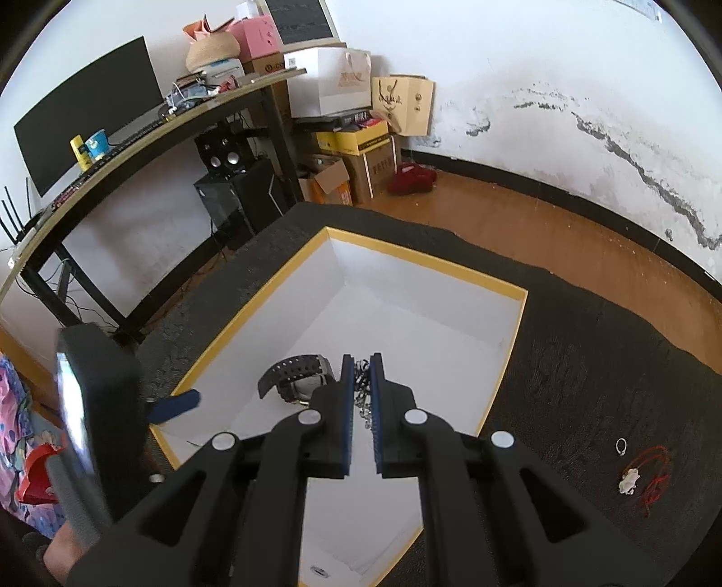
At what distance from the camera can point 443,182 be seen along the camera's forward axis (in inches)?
55.96

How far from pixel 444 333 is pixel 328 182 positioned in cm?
98.1

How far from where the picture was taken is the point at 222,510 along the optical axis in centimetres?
4.4

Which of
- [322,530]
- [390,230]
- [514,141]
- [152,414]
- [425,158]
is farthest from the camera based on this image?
[425,158]

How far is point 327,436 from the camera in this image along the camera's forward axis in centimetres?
7.5

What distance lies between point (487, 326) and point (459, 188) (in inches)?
51.34

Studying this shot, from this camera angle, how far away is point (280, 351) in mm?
333

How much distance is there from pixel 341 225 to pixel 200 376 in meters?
0.374

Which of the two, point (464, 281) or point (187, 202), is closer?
point (464, 281)

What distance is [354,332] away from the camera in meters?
0.351

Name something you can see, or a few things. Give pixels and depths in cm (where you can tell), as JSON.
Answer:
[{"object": "desk", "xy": [197, 110], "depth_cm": 49.1}, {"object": "white charm", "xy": [629, 482]}, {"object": "silver ring", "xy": [621, 446]}, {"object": "black watch", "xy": [293, 372], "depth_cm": 25.9}, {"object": "yellow-rimmed white box", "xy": [424, 266], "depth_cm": 28.0}, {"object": "wooden floor", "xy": [541, 225], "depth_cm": 109.4}]

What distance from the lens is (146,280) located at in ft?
3.374

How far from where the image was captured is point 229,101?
56.9 cm

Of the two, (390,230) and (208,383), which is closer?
(208,383)

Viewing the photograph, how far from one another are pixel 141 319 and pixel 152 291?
15.4 centimetres

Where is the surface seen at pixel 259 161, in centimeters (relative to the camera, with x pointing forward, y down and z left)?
(92.9, -51.8, 40.1)

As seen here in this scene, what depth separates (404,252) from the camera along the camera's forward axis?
11.14 inches

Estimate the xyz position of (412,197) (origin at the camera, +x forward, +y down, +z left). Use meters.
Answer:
(1.353, -0.506, -0.252)
